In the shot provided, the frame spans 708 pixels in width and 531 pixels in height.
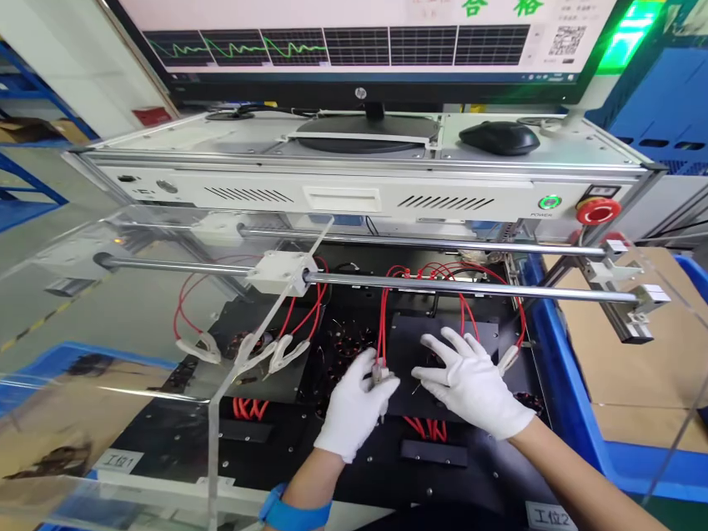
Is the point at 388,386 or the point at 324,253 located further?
the point at 324,253

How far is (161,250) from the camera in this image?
50.3 cm

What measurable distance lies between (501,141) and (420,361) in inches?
15.44

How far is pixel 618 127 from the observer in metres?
0.495

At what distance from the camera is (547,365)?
16.23 inches

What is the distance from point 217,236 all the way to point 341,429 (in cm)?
33.7

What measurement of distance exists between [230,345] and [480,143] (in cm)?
53.4

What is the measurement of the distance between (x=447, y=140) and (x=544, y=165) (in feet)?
0.452

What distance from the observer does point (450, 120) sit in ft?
1.391

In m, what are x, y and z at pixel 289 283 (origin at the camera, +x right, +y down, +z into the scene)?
(-0.060, 0.025, 0.274)

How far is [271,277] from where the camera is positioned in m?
0.287

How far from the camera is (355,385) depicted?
31.4 centimetres

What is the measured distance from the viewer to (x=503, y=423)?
0.241m

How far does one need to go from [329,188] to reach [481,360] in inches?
13.42

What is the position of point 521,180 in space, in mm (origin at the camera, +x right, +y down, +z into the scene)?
(184, -124, 266)

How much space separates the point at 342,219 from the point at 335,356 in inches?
25.12

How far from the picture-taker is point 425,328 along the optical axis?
0.413 m

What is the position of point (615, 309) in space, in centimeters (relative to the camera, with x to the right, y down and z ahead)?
(28.9, 6.4, 24.0)

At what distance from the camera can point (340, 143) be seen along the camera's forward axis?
35.0 centimetres
